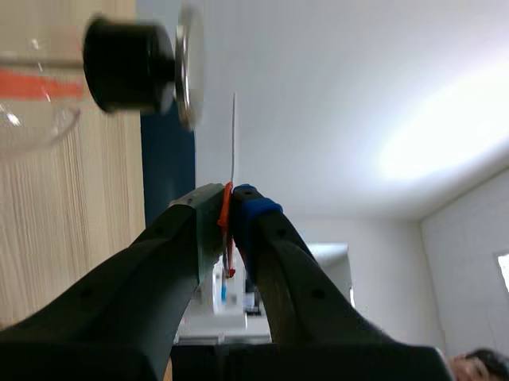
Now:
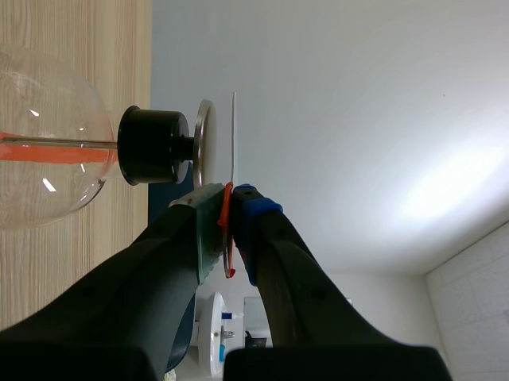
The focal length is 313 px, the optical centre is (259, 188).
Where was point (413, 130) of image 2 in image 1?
[421, 72]
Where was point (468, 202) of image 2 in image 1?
[470, 148]
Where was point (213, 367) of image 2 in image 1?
[215, 305]
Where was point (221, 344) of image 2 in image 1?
[222, 285]
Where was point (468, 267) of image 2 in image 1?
[464, 213]
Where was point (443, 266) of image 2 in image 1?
[439, 212]
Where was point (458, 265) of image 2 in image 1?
[454, 211]
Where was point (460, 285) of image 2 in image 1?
[454, 230]
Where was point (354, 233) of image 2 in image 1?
[353, 180]
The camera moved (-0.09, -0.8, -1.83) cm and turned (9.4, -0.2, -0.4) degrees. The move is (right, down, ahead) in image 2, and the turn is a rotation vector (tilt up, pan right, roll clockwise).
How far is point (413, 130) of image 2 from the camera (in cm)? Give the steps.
Match in image 1: (421, 72)
Lens distortion: small
Corrected for the turn = (421, 72) rotated by (-9.4, 0.2, 0.4) degrees = (416, 128)
Shift in x = 416 - 413 = 3 px, too small to triangulate
Depth: about 126.8 cm
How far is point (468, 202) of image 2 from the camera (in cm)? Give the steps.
Match in image 1: (470, 148)
Lens distortion: small
Corrected for the turn = (470, 148) rotated by (-9.4, 0.2, 0.4) degrees = (470, 201)
Shift in x = 470 - 468 = 2 px, too small to triangulate
Depth: about 170.8 cm
